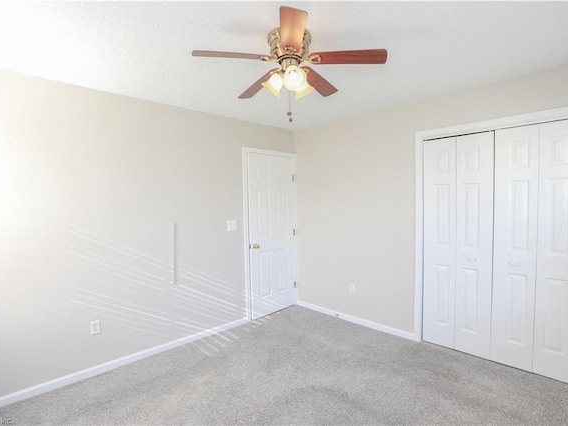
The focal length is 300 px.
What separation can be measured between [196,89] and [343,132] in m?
1.73

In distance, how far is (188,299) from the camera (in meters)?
3.13

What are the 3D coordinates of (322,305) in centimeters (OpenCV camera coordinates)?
(51, 120, 385)

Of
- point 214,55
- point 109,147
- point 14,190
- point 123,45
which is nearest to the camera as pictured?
point 214,55

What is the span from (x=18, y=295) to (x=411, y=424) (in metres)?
2.90

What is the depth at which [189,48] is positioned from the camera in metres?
1.91

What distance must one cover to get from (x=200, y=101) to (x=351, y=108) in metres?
1.52

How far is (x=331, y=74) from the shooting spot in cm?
228

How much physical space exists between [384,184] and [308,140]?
125cm

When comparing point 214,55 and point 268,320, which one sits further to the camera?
point 268,320

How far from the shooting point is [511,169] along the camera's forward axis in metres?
2.38

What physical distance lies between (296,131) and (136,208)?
226cm

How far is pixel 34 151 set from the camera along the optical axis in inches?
92.1

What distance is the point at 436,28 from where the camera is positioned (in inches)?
66.1

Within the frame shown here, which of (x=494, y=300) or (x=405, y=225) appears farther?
(x=405, y=225)

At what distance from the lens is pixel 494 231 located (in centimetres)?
249

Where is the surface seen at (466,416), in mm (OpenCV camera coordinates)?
(1207, 1342, 1921)

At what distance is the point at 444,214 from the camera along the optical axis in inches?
109

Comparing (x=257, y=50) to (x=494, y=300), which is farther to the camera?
(x=494, y=300)

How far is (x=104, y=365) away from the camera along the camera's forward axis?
8.71ft

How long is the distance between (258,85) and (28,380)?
8.97 ft

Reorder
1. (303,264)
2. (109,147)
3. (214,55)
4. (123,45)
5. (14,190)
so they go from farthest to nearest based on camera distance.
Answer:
1. (303,264)
2. (109,147)
3. (14,190)
4. (123,45)
5. (214,55)

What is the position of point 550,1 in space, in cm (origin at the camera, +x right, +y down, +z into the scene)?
(135, -107, 145)
